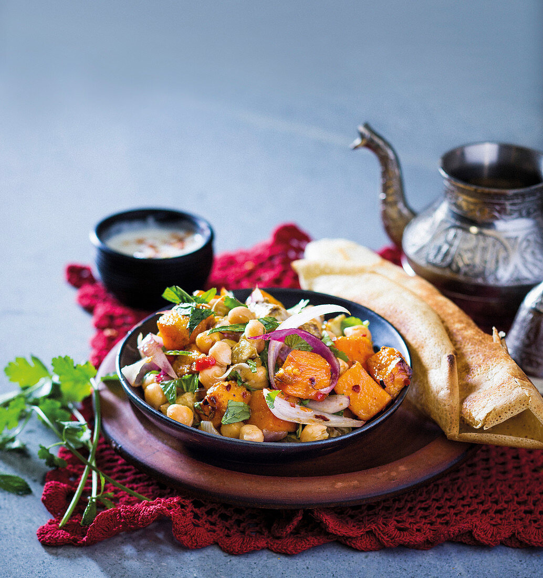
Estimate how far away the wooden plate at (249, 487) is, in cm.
76.9
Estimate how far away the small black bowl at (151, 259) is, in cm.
91.5
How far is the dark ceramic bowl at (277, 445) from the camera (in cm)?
75.4
